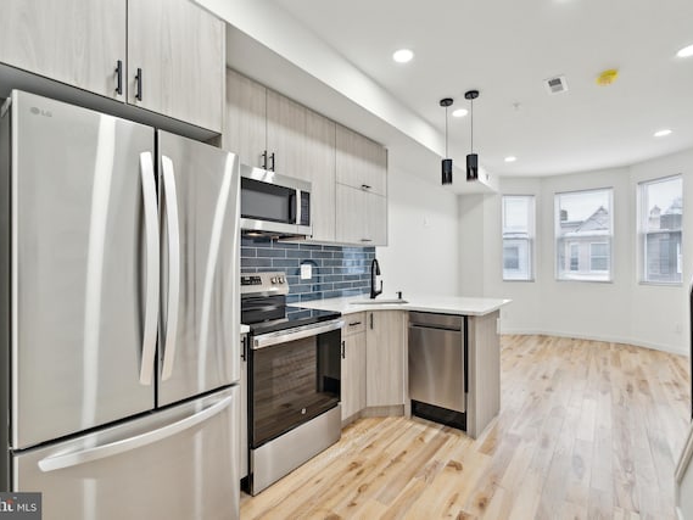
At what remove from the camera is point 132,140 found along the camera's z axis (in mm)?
1312

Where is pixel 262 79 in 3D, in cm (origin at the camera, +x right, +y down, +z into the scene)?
(-54, -115, 238)

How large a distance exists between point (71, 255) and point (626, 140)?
5.47m

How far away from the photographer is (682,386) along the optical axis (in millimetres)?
3723

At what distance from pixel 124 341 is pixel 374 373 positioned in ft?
6.59

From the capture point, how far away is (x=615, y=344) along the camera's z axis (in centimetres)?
564

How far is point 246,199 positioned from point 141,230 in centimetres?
94

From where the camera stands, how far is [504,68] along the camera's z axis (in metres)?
2.79

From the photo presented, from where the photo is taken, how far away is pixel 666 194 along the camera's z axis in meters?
5.15

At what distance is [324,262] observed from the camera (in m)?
3.35

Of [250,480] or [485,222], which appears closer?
[250,480]

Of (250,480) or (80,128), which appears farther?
(250,480)

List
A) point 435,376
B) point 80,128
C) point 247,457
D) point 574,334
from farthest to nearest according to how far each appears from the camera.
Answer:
1. point 574,334
2. point 435,376
3. point 247,457
4. point 80,128

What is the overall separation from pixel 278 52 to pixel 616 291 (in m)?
6.02

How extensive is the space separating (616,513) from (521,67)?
2.85m

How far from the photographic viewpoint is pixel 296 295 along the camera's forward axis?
3069 millimetres

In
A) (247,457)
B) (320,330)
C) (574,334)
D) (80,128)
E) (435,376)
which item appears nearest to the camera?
(80,128)

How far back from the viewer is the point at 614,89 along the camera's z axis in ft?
10.2

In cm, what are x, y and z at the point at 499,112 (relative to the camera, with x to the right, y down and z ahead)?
(147, -141, 357)

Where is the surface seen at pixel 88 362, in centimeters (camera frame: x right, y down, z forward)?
(-83, 33, 121)

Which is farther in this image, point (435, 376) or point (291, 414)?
point (435, 376)

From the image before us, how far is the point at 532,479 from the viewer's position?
2.16m

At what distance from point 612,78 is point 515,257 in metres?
3.89
